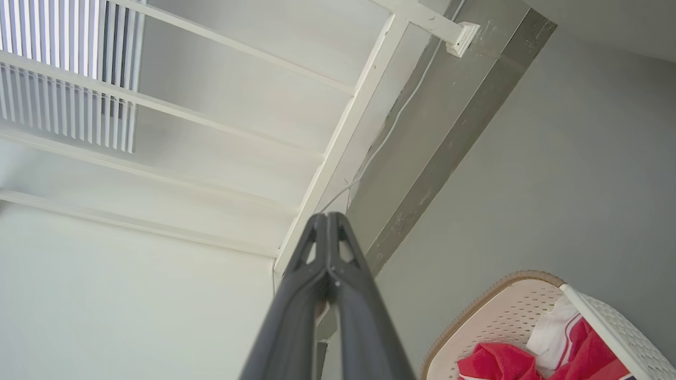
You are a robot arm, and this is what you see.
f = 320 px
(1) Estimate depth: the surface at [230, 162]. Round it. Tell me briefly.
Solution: From the viewpoint of this photo, the surface at [230, 162] is 108 centimeters away.
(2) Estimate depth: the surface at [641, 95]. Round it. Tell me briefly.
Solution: From the viewpoint of this photo, the surface at [641, 95] is 46 centimeters away.
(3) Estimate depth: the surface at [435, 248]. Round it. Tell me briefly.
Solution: From the viewpoint of this photo, the surface at [435, 248] is 75 centimeters away.
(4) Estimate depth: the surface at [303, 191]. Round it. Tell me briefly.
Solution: From the viewpoint of this photo, the surface at [303, 191] is 119 centimeters away.
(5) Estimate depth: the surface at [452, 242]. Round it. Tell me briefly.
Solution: From the viewpoint of this photo, the surface at [452, 242] is 71 centimeters away.
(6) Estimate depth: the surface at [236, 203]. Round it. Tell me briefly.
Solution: From the viewpoint of this photo, the surface at [236, 203] is 106 centimeters away.
